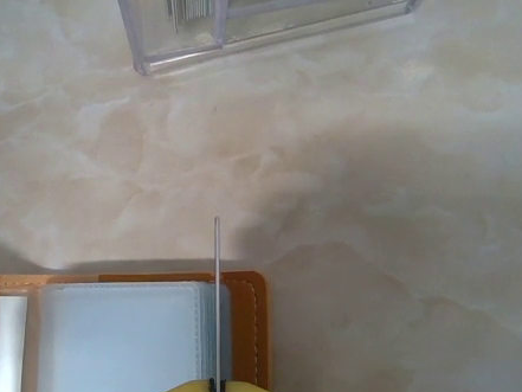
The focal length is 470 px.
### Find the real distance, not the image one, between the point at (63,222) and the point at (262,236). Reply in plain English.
That's roughly 0.08 m.

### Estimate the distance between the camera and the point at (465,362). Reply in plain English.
Looks like 0.13 m.

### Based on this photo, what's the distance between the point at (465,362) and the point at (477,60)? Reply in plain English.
Roughly 0.09 m.

